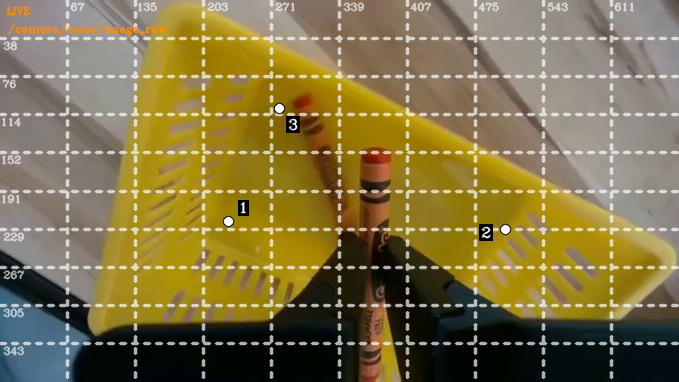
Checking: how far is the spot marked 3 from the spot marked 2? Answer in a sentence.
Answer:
The distance is about 4.5 inches.
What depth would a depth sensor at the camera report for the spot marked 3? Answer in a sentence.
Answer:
I'd estimate 5.5 inches.
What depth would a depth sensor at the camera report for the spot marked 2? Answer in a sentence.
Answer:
The depth is 6.2 inches.
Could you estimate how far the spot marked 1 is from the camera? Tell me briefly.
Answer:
6.4 inches, roughly.
